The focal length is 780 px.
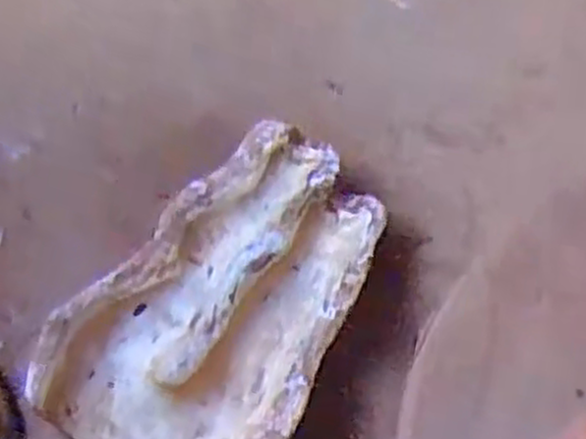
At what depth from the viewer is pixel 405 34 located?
2.898 feet

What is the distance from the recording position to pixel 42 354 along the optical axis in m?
0.667

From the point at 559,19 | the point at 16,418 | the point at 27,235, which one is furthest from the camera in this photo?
the point at 559,19

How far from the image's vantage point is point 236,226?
0.735 metres

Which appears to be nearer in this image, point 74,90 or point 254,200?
point 254,200

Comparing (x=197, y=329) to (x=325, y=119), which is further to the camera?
(x=325, y=119)

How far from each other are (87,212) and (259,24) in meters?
0.278

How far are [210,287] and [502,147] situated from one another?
0.362 meters

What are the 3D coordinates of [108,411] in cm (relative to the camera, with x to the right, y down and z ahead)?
(-15.9, 16.6, 65.9)

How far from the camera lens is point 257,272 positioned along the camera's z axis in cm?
71.6

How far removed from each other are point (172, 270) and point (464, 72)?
0.402 m

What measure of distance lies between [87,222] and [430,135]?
385 millimetres

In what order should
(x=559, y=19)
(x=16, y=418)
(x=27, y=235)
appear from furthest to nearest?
(x=559, y=19) > (x=27, y=235) > (x=16, y=418)

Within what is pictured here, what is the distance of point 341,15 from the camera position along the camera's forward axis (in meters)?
0.878

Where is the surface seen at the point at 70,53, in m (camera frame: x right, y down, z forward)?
(-0.232, -0.173, 0.811)

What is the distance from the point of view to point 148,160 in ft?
2.787

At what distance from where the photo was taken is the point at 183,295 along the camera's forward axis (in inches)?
27.94

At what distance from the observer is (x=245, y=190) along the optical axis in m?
0.743

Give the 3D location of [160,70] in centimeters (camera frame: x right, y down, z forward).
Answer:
(-14.3, -16.2, 84.8)

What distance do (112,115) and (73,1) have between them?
125mm

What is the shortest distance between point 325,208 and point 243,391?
185 millimetres

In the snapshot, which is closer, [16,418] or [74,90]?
[16,418]

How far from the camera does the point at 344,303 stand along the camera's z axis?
26.79 inches
